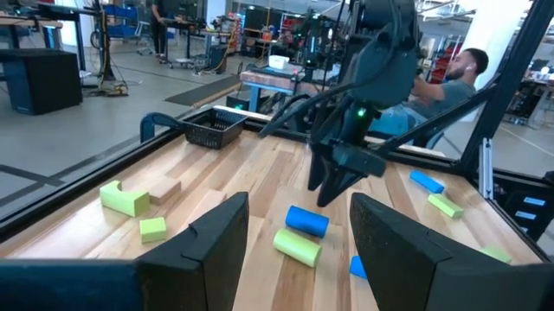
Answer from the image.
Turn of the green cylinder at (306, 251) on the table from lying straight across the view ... 32 degrees
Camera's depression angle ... 23 degrees
